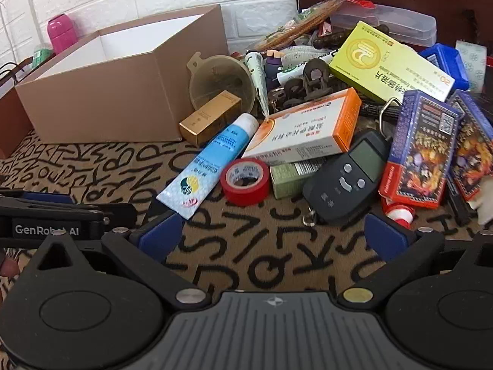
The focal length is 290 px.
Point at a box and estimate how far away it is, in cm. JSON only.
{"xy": [316, 129], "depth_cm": 23.7}
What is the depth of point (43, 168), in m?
0.329
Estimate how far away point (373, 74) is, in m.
0.261
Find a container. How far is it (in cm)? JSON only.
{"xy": [410, 27], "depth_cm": 28.5}
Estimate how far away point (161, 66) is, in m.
0.284
